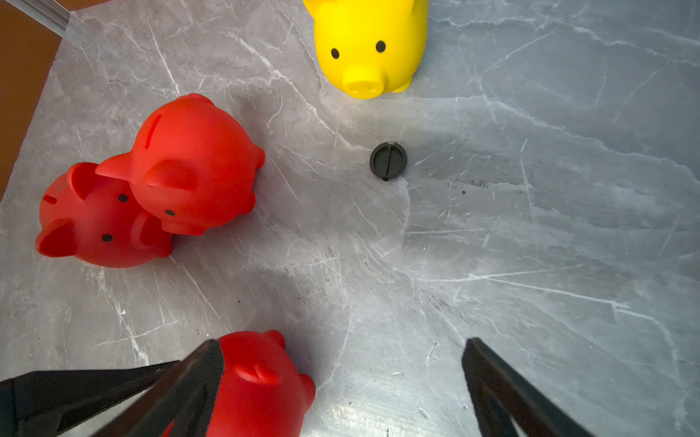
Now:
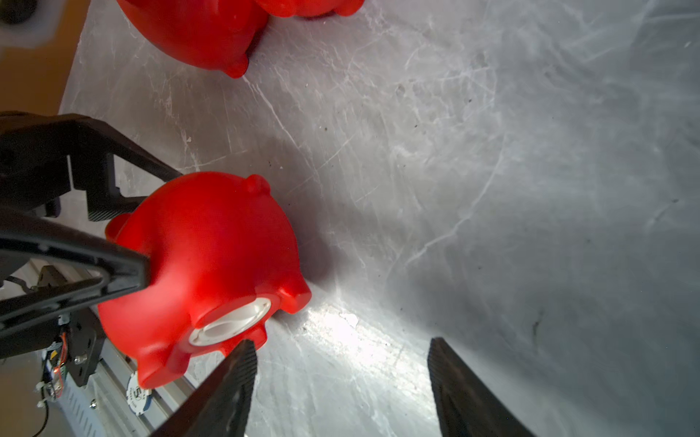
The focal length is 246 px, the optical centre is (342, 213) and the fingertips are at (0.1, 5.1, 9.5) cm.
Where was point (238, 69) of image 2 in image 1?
[165, 250]
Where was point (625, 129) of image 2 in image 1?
[407, 300]
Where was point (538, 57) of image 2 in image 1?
[359, 252]
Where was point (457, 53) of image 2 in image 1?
[316, 247]
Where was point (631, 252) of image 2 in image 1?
[422, 378]
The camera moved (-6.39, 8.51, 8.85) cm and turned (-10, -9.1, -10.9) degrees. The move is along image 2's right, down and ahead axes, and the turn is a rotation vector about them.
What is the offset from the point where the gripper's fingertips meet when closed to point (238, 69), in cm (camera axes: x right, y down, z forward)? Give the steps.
Match in image 1: (165, 250)
Lens distortion: small, but non-square pixels can throw off triangulation
Depth ≈ 24.0 cm
Right of the camera ≈ -10.1 cm
Down from the camera ≈ -13.2 cm
Offset = (right, down, depth) - fingertips = (-10.1, -13.2, 24.0) - (0.1, 5.1, 9.5) = (-10.2, -18.3, 14.5) cm
Between the fingers? no
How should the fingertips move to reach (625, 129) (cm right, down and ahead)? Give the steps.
Match in image 1: (407, 300)
Lens distortion: small
Without the rotation = (407, 300) rotated by (10, 9.1, 10.9) degrees = (432, 272)
Shift in x = 432 - 625 = -193 px
Pixels from centre = 432 - 342 = 90 px
Depth = (focal length × move right - pixels from centre × move ahead) / shift = (246 × (-6.39) - 90 × 8.85) / (-193) = (-1571.94 - 796.5) / (-193) = -2368.44 / (-193) = 12.3 cm
Right of the camera ≈ 14.2 cm
Down from the camera ≈ -3.9 cm
Offset = (right, down, depth) - fingertips = (14.2, -3.9, 12.3) - (0.1, 5.1, 9.5) = (14.1, -9.0, 2.8) cm
Between the fingers? no
